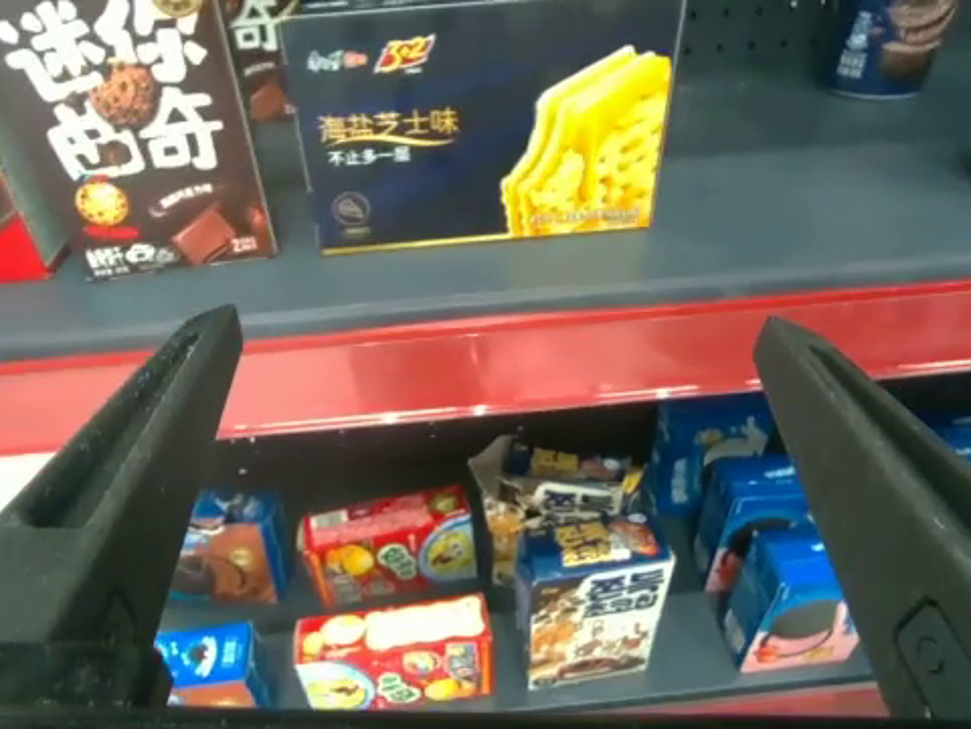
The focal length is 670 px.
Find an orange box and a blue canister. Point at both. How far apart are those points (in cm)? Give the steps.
Orange box: pixel (401, 657), depth ≈ 49.1 cm
Blue canister: pixel (878, 59), depth ≈ 44.5 cm
Gap in the image plane ≈ 53.0 cm
Depth gap = 49.1 - 44.5 = 4.6 cm
Distance = √(gap in the image plane² + depth gap²) = √(53.0² + 4.6²) = 53.2 cm
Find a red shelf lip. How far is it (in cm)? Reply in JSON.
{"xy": [456, 367], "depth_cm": 28.0}
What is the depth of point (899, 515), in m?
0.084
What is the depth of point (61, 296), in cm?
30.3
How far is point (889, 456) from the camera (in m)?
0.089
